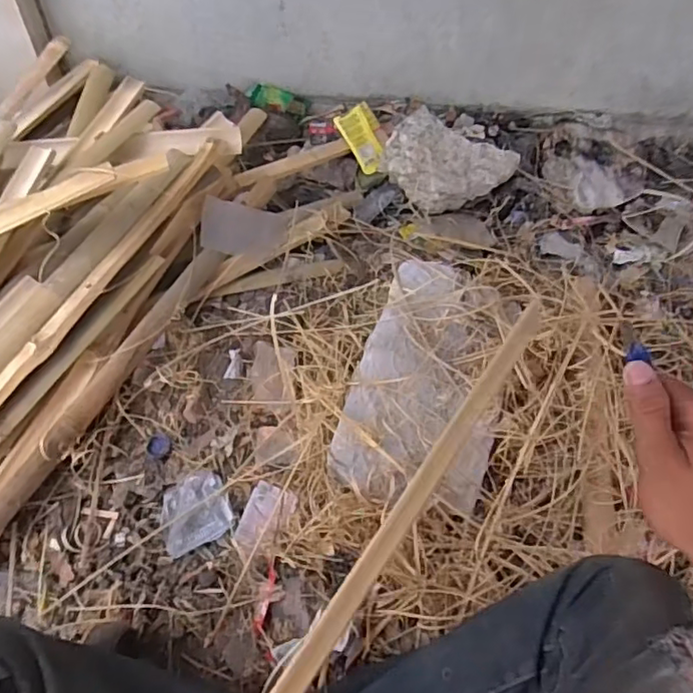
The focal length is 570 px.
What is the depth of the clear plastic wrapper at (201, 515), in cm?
73.5
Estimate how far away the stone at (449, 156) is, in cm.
106.3
